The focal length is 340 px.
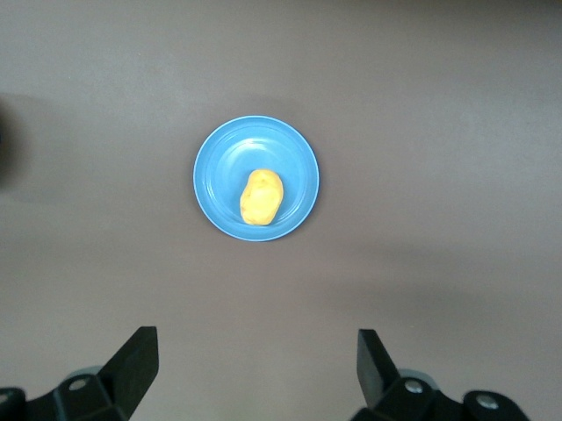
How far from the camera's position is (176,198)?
0.564 metres

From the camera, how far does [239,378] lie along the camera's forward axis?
2.015ft

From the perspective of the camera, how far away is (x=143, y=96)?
0.538 m

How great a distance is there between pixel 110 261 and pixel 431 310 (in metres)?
0.562

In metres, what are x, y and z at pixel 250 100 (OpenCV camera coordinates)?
(-0.051, -0.176, 0.535)

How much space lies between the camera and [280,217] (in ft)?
1.804

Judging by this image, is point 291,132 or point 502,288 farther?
point 502,288

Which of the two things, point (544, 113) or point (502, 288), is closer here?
point (544, 113)

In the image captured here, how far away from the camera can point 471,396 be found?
0.327 feet

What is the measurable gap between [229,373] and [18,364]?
0.389 meters

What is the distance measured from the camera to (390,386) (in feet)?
0.361

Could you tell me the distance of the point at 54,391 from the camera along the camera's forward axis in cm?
10.3

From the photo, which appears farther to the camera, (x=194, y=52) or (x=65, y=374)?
(x=65, y=374)

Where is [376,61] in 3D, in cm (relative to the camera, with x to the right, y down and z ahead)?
(14.3, -23.2, 52.1)

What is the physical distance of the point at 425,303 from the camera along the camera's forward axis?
1.909ft

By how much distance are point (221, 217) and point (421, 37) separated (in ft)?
1.370

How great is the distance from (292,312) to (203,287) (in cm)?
16.1
